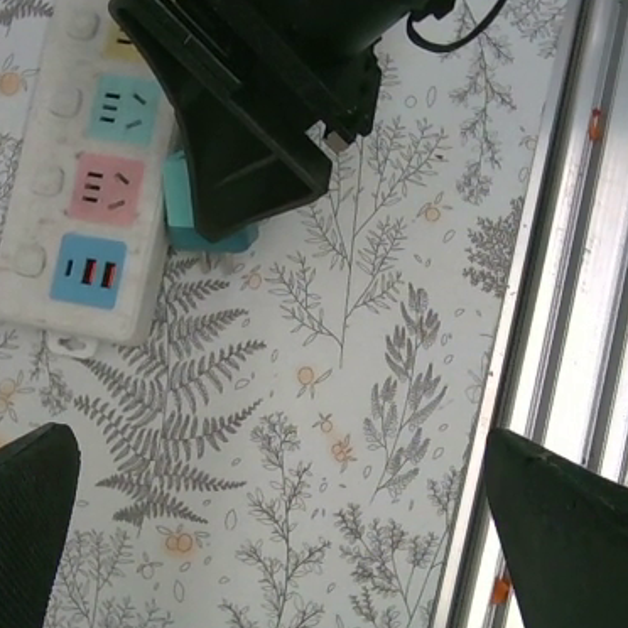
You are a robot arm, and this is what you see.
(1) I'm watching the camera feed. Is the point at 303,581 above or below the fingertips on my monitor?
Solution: In the photo, the point at 303,581 is below the fingertips.
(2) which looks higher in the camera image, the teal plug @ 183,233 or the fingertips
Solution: In the camera image, the teal plug @ 183,233 appears higher than the fingertips.
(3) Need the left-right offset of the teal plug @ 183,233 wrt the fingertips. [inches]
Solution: 1.9 inches left or so.
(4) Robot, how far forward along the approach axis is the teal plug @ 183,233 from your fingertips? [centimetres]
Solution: The teal plug @ 183,233: 18.0 centimetres.
